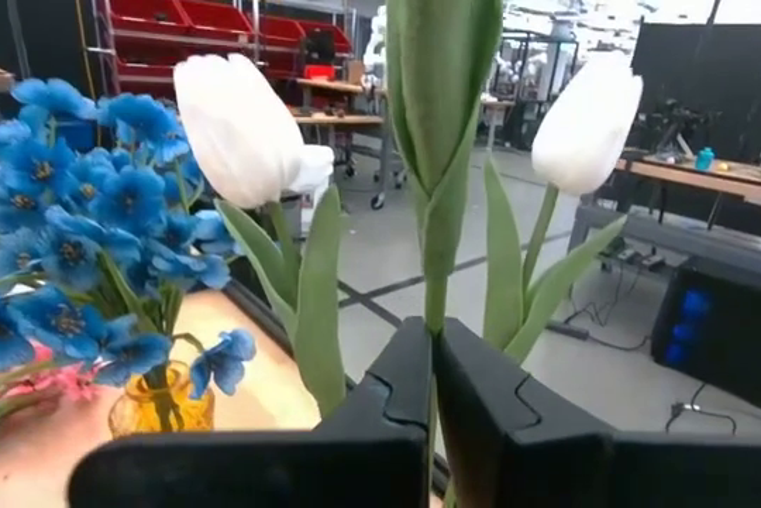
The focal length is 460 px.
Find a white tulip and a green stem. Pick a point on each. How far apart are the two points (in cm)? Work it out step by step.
White tulip: at (585, 126), depth: about 15.4 cm
Green stem: at (275, 210), depth: about 14.9 cm
Difference in the image plane: about 10.8 cm
Depth difference = 15.4 - 14.9 = 0.5 cm
Distance = sqrt(difference in the image plane^2 + depth difference^2) = sqrt(10.8^2 + 0.5^2) = 10.8 cm
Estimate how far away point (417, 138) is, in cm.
8.7
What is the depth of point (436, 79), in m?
0.08
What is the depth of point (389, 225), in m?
3.55
